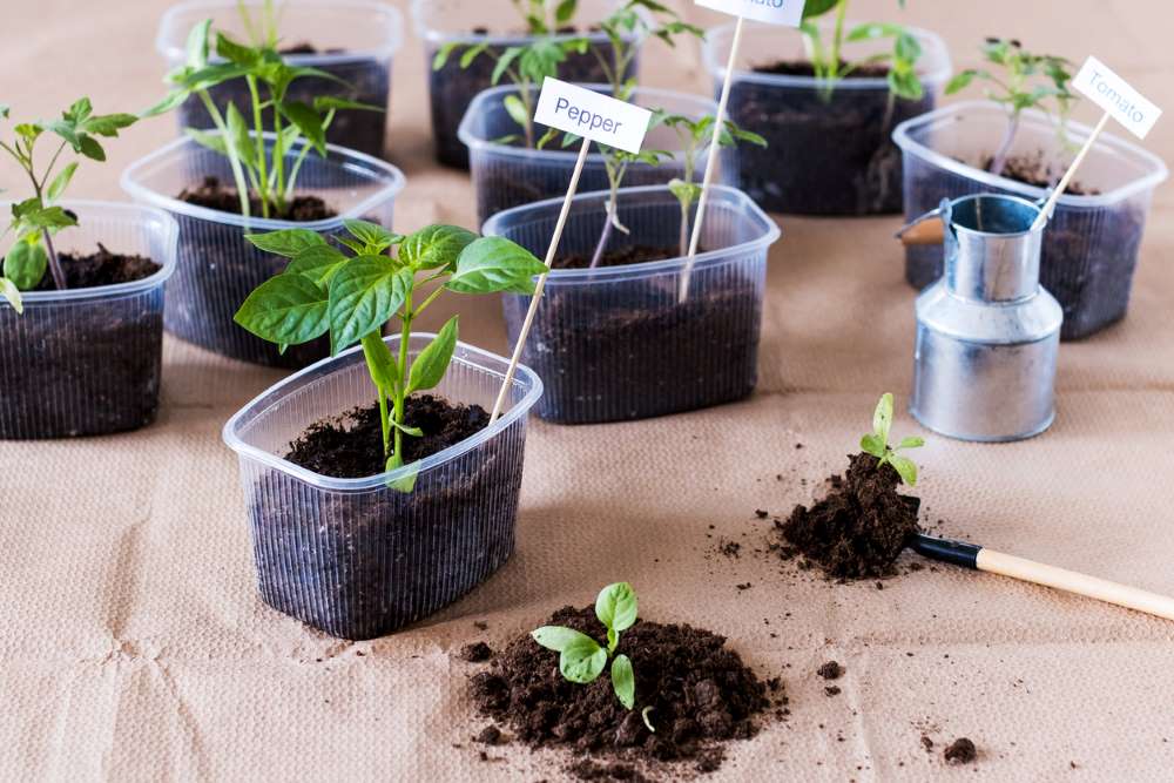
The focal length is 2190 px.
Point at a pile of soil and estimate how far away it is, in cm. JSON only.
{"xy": [601, 722], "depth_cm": 77.1}
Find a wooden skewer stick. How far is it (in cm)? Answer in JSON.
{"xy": [541, 282], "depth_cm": 82.6}
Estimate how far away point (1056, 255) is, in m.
1.011
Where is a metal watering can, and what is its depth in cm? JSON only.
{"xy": [986, 325], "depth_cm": 92.4}
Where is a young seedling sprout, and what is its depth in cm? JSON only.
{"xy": [382, 301], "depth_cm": 76.6}
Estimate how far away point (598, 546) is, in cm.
88.5
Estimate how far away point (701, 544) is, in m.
0.885
